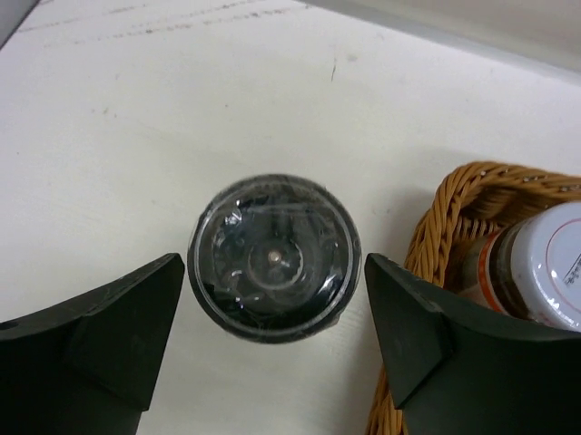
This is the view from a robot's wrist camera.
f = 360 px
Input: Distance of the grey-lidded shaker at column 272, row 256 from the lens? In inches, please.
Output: 4.9
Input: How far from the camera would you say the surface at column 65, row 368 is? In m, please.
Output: 0.072
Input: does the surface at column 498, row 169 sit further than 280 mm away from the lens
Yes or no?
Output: no
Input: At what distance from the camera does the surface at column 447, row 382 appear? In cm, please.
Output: 7.2
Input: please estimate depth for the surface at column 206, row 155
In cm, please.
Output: 28.7
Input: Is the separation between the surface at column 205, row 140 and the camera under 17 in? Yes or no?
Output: yes
